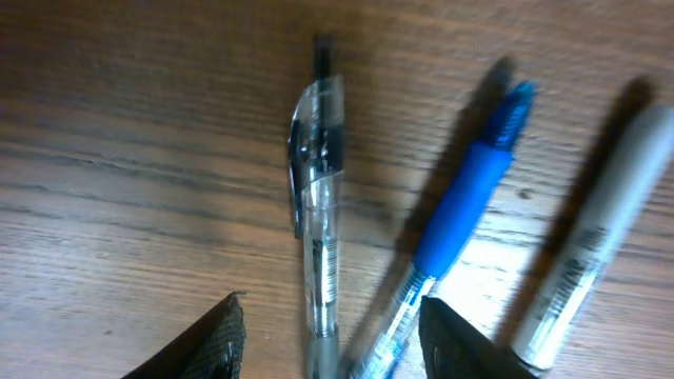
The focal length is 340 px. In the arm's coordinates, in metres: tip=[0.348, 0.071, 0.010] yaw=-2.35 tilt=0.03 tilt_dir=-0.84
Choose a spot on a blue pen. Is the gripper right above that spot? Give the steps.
Blue pen: pixel (490, 157)
Spot straight below the gripper: (333, 284)
Error right in the image ≈ 0.041 m
Error up in the image ≈ 0.041 m
Image right, in the arm's axes = (cos(yaw), sin(yaw)) = (cos(-2.35), sin(-2.35)) = (-0.703, -0.711)
Image up, in the arm's axes = (-sin(yaw), cos(yaw)) = (0.711, -0.703)
Move = error right * image right + error up * image up = 0.041 * (-0.703, -0.711) + 0.041 * (0.711, -0.703) = (0.000, -0.058) m
Target = tip + move = (0.348, 0.071) + (0.000, -0.058) = (0.348, 0.013) m
Length of the move = sqrt(0.000^2 + (-0.058)^2) = 0.058 m
Lined up (within 0.02 m)? 0.058 >= 0.02, so no
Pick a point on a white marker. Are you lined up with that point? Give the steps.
White marker: pixel (639, 157)
Spot straight below the gripper: (333, 284)
Error right in the image ≈ 0.082 m
Error up in the image ≈ 0.041 m
Image right, in the arm's axes = (cos(yaw), sin(yaw)) = (cos(-2.35), sin(-2.35)) = (-0.703, -0.711)
Image up, in the arm's axes = (-sin(yaw), cos(yaw)) = (0.711, -0.703)
Move = error right * image right + error up * image up = 0.082 * (-0.703, -0.711) + 0.041 * (0.711, -0.703) = (-0.028, -0.087) m
Target = tip + move = (0.348, 0.071) + (-0.028, -0.087) = (0.320, -0.016) m
Length of the move = sqrt((-0.028)^2 + (-0.087)^2) = 0.091 m
Lined up (within 0.02 m)? 0.091 >= 0.02, so no
